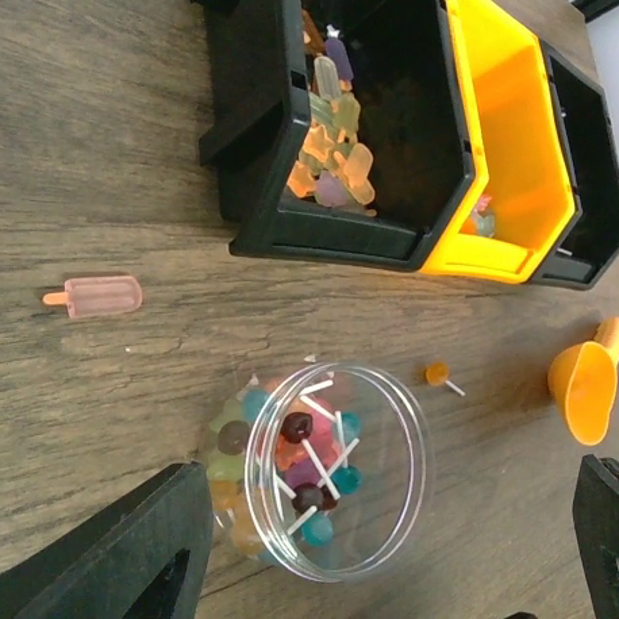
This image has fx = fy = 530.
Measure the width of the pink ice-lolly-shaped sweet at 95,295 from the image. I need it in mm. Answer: 15 millimetres.
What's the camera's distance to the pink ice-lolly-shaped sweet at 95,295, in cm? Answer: 20.7 centimetres.
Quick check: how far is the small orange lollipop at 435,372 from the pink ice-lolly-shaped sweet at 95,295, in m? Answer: 0.202 metres.
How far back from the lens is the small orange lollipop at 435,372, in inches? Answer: 13.3 inches.
